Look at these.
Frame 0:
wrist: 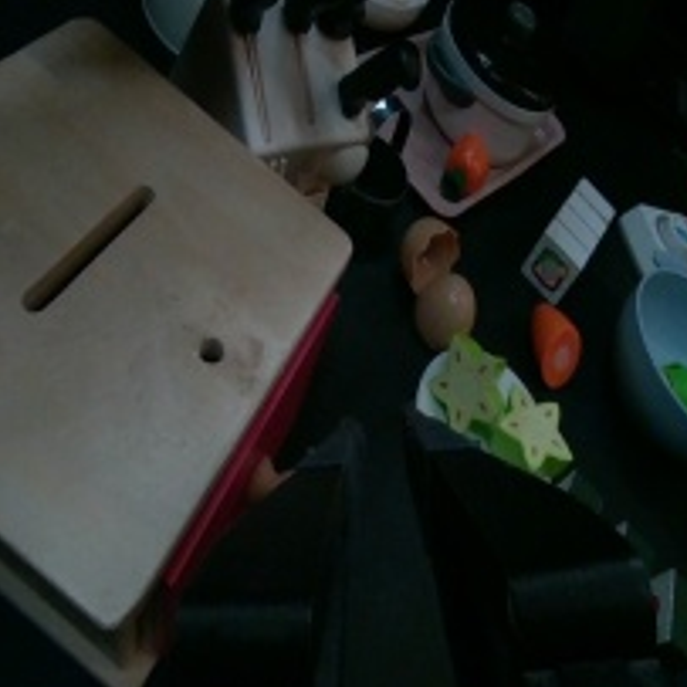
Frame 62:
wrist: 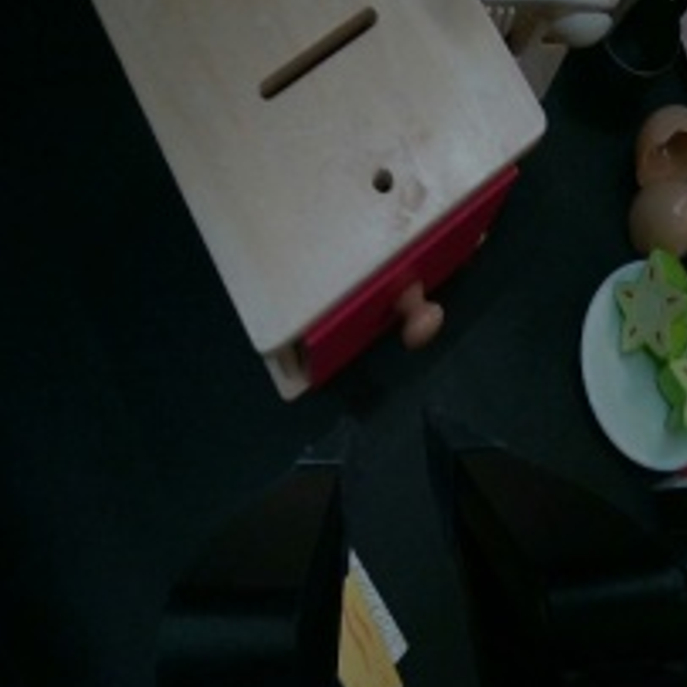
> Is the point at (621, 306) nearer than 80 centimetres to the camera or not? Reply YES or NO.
YES
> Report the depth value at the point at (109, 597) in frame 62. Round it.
39 centimetres
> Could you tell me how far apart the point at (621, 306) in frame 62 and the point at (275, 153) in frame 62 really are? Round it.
29 centimetres
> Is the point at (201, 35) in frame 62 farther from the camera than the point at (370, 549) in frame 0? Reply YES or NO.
NO
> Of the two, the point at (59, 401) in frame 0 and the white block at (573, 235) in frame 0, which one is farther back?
the white block at (573, 235) in frame 0
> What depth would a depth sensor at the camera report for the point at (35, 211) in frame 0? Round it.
26 centimetres
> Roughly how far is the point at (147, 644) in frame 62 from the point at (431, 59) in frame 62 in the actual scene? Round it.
35 centimetres
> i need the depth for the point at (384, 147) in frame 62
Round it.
30 centimetres
